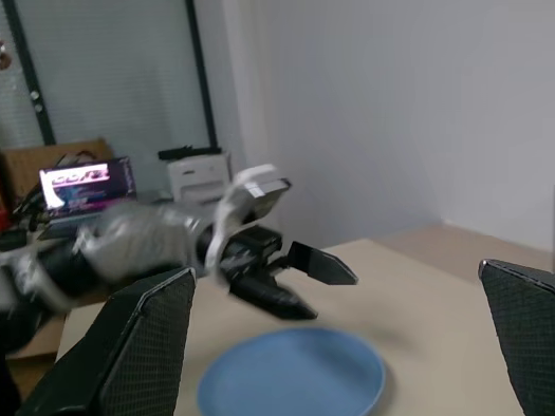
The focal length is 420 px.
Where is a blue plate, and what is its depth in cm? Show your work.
Pixel: (290, 390)
Endpoints: (198, 390), (382, 390)
Size in the image = 382 - 198 = 184 px
Real size ≈ 18.1 cm
Depth = focal length × real size / size in the image = 420 × 18.1 / 184 = 41.3 cm
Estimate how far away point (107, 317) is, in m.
0.070
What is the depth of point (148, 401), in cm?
7.1
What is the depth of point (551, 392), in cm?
7.5
